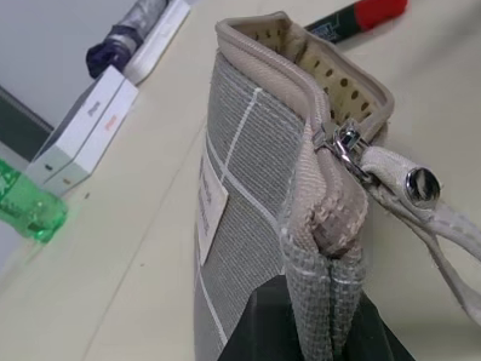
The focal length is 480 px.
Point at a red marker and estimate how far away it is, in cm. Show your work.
Pixel: (361, 12)
Opposite edges: (353, 4), (366, 31)
Span in pixels = √((366 - 353)² + (31 - 4)²) = 30 px
True span ≈ 1.9 cm
Distance from the camera = focal length · true span / span in pixels = 480 · 1.9 / 30 = 30.4 cm
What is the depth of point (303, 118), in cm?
11.3
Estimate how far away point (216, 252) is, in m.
0.170
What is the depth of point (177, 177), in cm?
37.7
